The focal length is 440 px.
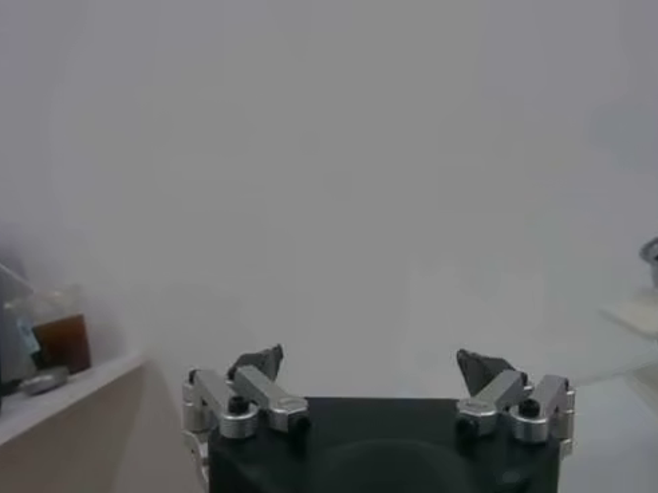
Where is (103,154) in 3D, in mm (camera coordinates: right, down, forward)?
(-342, -140, 690)

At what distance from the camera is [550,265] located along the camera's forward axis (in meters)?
0.603

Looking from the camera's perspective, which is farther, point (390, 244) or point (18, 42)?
point (18, 42)

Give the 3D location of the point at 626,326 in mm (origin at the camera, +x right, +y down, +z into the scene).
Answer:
(198, 53, 279)

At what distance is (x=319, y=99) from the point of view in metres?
0.638

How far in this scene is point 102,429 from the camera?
0.720m

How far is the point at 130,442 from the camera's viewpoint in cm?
71.4

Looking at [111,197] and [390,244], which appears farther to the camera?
[111,197]

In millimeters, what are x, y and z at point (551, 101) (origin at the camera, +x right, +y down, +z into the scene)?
(308, -201, 591)

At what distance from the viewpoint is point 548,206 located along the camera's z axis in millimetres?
598

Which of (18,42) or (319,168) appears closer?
(319,168)

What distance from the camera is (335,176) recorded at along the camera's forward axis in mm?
640

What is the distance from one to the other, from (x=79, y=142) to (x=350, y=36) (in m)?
0.440

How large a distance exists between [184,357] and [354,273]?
0.967ft

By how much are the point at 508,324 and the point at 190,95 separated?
57.2 cm

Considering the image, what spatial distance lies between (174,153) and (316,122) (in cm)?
21.9

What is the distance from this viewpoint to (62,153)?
70.0 centimetres

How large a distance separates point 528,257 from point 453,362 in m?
0.184

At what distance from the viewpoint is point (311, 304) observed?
656 mm

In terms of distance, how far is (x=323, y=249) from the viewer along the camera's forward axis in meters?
0.648

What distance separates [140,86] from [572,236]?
0.668m
